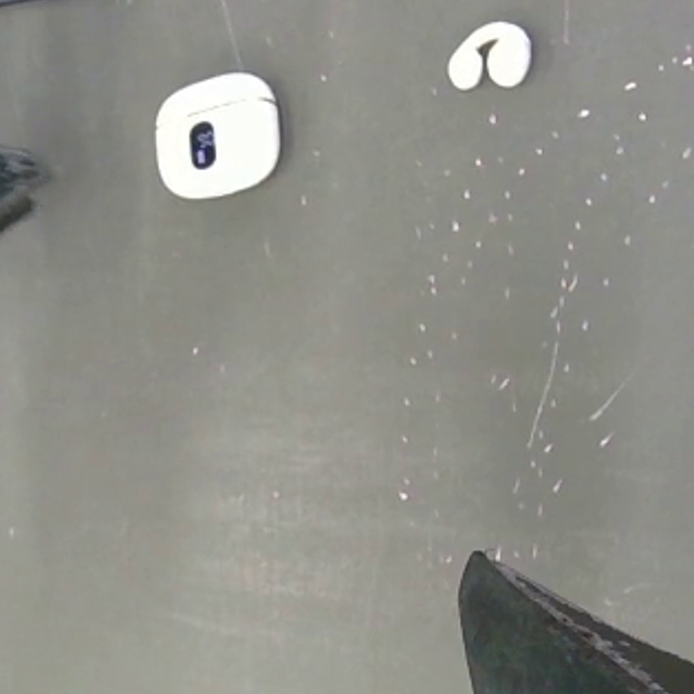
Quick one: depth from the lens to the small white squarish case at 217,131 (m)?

0.339 meters

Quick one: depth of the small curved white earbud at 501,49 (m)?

0.295 meters

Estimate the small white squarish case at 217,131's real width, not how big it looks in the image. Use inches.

2.1 inches

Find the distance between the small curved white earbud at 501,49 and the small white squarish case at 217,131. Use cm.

10.8 centimeters

